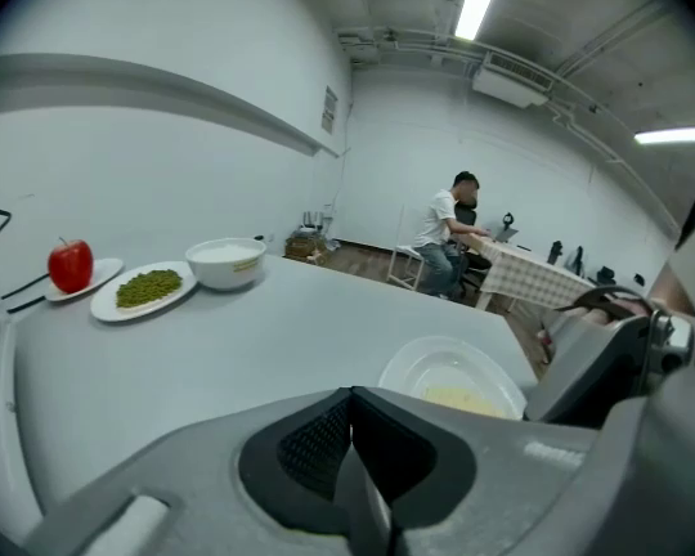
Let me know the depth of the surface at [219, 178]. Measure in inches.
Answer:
46.2 in
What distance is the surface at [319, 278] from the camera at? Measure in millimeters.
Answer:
288 mm
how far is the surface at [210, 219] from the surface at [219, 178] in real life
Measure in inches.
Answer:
11.8 in
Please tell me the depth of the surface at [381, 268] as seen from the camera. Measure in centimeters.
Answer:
264.4 cm
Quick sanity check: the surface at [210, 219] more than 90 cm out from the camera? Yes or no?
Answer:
yes
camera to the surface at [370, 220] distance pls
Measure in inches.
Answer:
122.3 in
